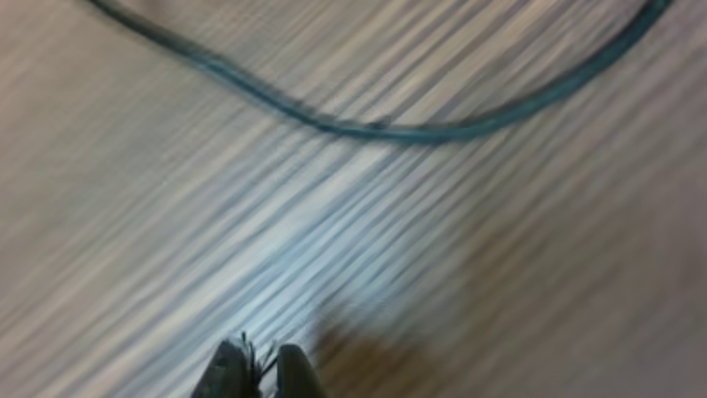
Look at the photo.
Please identify which of the spot at pixel (638, 345) and the spot at pixel (285, 388) is nearest the camera.
Answer:
spot at pixel (285, 388)
Determine the distance from the spot at pixel (260, 125) to the spot at pixel (285, 388). Report lengths in cm. Number only.
Answer:
9.1
What distance is the spot at pixel (91, 173) from the camera at, in cm? Number only.
Answer:
15.8
